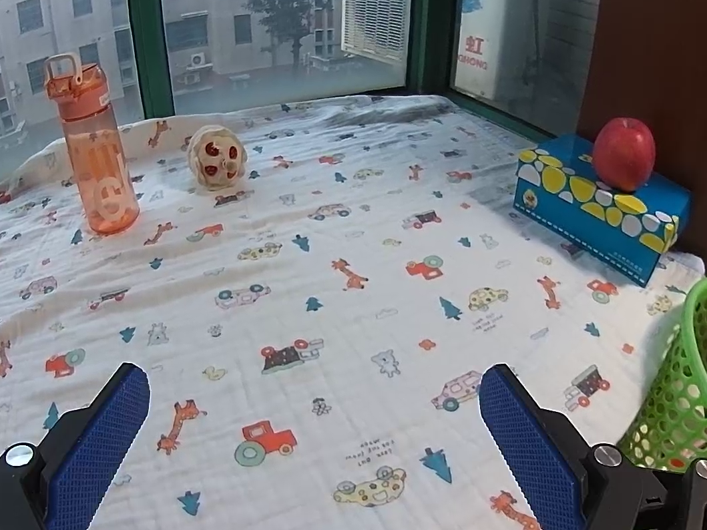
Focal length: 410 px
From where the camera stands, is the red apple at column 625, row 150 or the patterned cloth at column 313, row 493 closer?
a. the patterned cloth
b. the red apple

a

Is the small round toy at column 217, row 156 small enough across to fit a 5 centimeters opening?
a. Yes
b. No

b

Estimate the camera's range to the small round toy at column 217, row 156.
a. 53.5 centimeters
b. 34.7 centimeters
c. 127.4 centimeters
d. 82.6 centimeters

a

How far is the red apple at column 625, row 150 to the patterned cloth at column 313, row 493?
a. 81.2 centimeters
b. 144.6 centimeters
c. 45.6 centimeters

c

